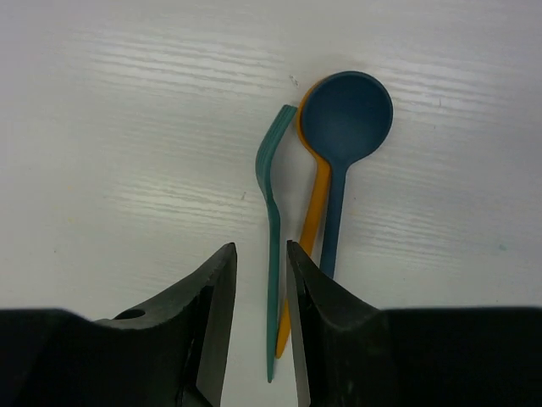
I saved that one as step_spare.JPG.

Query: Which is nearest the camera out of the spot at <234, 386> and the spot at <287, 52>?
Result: The spot at <287, 52> is in front.
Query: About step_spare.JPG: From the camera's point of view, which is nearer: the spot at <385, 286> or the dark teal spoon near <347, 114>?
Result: The dark teal spoon near <347, 114>, it seems.
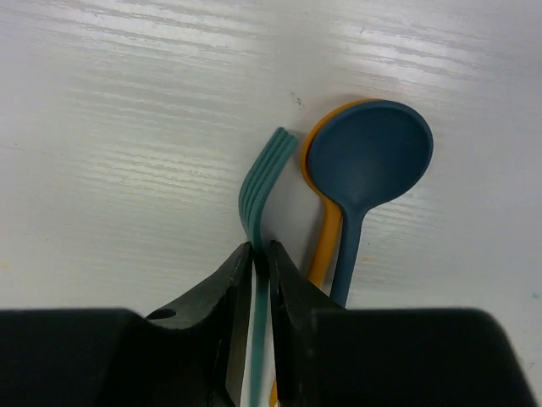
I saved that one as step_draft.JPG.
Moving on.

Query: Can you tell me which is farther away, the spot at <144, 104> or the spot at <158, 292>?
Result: The farther one is the spot at <158, 292>.
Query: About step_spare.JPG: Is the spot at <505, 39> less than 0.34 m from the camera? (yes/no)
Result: yes
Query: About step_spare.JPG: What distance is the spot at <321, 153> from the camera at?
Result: I'd estimate 0.166 m.
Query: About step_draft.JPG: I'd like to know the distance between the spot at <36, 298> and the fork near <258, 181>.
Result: I'd say 0.140 m.
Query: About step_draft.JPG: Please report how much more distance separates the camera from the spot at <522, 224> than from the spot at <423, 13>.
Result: My estimate is 0.029 m.
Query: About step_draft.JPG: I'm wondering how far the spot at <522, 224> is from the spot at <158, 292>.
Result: That's roughly 0.166 m.
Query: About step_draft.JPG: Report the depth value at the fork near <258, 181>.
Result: Approximately 0.127 m.
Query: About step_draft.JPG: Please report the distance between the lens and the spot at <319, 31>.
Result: The camera is 0.112 m from the spot at <319, 31>.
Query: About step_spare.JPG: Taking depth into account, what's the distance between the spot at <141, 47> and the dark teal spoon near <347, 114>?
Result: Estimated: 0.112 m.
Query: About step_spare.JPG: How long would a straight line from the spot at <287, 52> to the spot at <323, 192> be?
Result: Roughly 0.072 m in a straight line.
